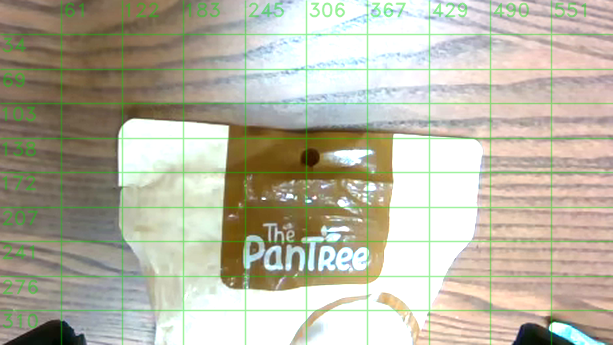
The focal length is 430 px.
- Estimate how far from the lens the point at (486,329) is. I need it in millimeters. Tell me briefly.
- The point at (486,329) sits about 240mm away.
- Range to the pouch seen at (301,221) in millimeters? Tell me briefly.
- Looks like 172mm.
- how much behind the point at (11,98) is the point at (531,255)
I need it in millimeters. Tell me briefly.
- The point at (531,255) is farther by 61mm.
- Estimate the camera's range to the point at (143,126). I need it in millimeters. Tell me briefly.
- It's about 170mm away.
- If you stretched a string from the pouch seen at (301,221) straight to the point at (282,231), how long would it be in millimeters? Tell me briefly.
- Best guess: 9mm.
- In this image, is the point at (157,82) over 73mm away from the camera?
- Yes
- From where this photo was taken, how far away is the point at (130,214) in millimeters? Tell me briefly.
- Estimated at 171mm.
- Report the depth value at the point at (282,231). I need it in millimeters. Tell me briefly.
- 171mm, roughly.
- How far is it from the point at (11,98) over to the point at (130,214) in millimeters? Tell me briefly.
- Best guess: 67mm.
